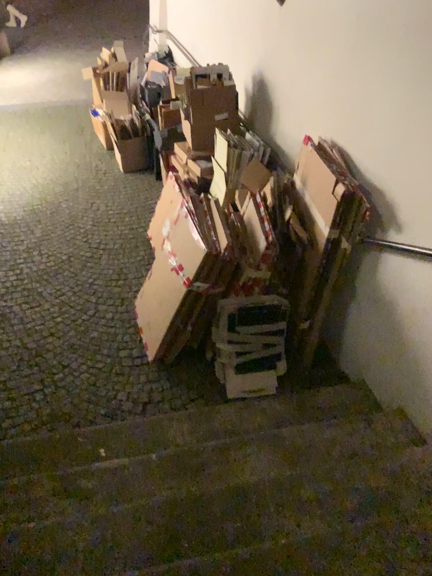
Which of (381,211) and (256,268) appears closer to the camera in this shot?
(381,211)

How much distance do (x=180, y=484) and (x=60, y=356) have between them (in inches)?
55.9

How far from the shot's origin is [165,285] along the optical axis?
3.14m

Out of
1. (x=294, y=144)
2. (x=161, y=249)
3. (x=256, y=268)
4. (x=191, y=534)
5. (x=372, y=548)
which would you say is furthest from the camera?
(x=161, y=249)

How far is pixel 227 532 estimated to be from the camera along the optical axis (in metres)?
1.85

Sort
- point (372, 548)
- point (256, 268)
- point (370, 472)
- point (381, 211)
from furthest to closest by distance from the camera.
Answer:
point (256, 268) → point (381, 211) → point (370, 472) → point (372, 548)

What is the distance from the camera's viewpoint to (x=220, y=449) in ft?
7.73

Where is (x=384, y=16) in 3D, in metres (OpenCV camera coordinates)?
(0.70, -1.13, 2.08)

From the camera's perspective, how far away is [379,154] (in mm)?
2322

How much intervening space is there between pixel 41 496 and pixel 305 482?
1.10 metres

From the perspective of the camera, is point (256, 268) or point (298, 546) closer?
point (298, 546)

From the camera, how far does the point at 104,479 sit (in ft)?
7.29

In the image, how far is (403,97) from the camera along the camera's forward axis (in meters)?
2.07

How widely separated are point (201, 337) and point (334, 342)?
83 centimetres

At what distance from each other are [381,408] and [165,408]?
116 centimetres

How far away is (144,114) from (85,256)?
1727 mm

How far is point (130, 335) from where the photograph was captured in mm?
3353

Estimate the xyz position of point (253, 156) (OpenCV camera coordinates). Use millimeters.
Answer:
(240, -838, 3203)

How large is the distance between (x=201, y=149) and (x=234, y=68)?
0.79 metres

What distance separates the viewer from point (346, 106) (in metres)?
2.53

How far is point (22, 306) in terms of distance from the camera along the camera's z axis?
356 centimetres

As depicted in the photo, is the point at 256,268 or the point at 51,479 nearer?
the point at 51,479

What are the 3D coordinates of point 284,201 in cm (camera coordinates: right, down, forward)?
(40, -50, 293)
